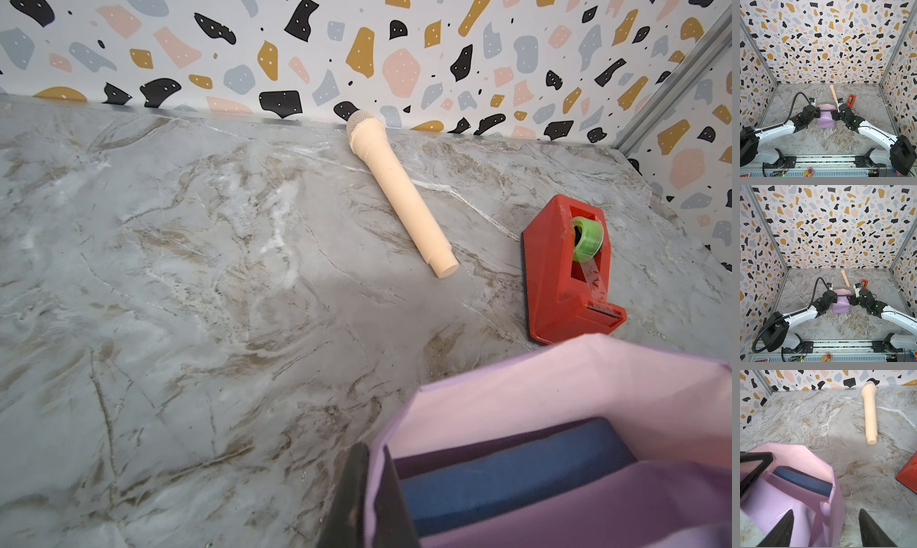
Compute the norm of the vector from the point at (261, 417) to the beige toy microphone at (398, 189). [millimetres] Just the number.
256
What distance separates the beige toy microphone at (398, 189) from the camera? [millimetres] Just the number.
355
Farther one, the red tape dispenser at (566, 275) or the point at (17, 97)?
point at (17, 97)
